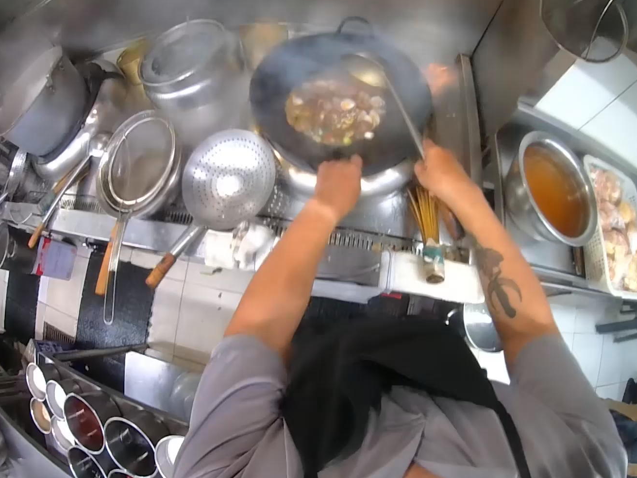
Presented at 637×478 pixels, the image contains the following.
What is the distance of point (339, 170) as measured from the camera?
1.682 ft

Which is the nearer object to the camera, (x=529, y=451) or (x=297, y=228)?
(x=529, y=451)

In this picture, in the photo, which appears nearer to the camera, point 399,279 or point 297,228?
point 297,228

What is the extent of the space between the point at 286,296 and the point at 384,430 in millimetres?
209

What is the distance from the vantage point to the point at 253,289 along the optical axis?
39.1 cm

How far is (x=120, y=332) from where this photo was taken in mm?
1374

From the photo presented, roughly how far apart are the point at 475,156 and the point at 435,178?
1.650ft

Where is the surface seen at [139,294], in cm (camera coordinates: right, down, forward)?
(-103.0, 30.1, 146.7)

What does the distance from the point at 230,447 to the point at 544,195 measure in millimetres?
934

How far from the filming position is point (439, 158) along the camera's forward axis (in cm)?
42.8

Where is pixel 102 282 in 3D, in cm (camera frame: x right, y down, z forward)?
(-52.4, 9.4, 57.8)

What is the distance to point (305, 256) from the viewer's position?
16.35 inches

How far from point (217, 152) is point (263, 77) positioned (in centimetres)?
24.2

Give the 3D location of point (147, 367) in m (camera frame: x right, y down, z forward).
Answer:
(-0.834, 0.596, 1.168)

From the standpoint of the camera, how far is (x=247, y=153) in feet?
2.495

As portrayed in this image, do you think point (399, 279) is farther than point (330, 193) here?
Yes

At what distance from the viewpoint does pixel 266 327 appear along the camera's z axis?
349 mm

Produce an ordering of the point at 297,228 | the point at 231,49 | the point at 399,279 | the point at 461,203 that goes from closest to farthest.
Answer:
1. the point at 461,203
2. the point at 297,228
3. the point at 399,279
4. the point at 231,49

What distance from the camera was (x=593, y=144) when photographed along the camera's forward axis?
55.2 centimetres

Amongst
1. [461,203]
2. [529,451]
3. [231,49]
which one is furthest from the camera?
[231,49]

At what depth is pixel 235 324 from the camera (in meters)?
0.357

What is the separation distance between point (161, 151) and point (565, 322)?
262.3 cm

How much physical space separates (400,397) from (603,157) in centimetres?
92.5
